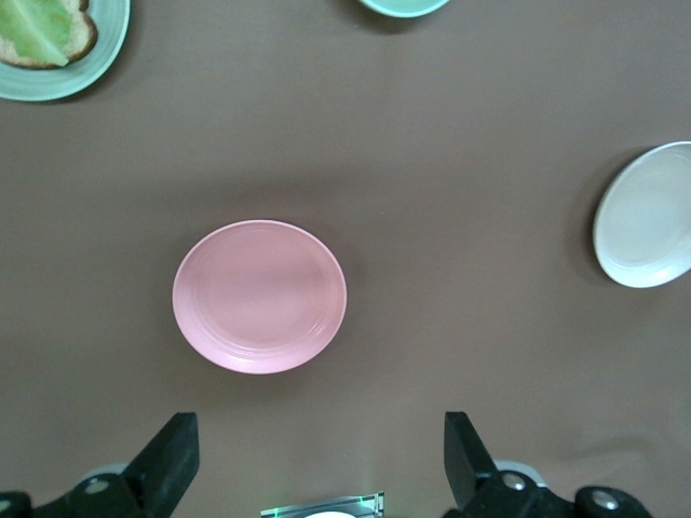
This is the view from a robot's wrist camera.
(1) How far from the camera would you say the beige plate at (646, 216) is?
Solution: Its depth is about 56 cm.
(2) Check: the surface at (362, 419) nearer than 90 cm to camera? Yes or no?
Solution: Yes.
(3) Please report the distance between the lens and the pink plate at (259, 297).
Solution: Maybe 51 cm.
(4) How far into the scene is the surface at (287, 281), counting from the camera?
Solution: Approximately 51 cm.
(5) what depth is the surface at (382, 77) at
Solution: 44 cm, roughly.
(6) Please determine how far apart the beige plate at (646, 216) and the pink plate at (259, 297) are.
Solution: Roughly 52 cm.
